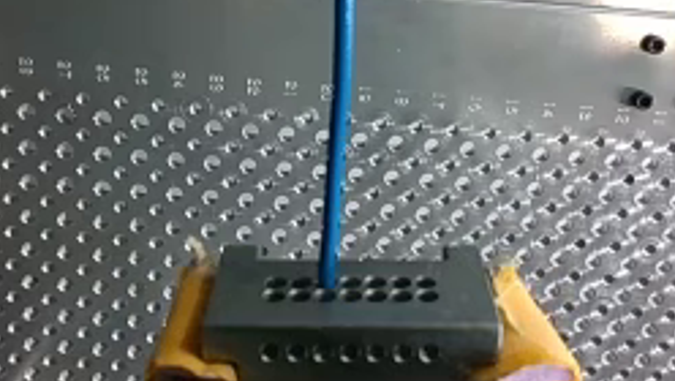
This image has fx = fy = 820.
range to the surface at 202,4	0.422 m.
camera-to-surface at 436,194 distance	0.457 m.
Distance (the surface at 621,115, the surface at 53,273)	0.329 m.
